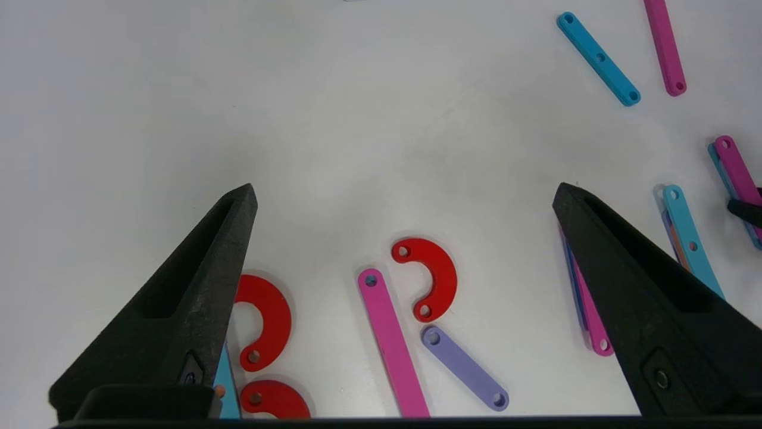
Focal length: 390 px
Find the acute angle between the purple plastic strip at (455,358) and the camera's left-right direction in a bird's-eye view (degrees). About 42 deg.
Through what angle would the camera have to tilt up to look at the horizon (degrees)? About 75 deg.
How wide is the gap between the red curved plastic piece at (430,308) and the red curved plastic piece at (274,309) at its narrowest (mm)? About 89mm.
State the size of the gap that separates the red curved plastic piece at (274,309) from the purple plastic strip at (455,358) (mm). About 102mm.
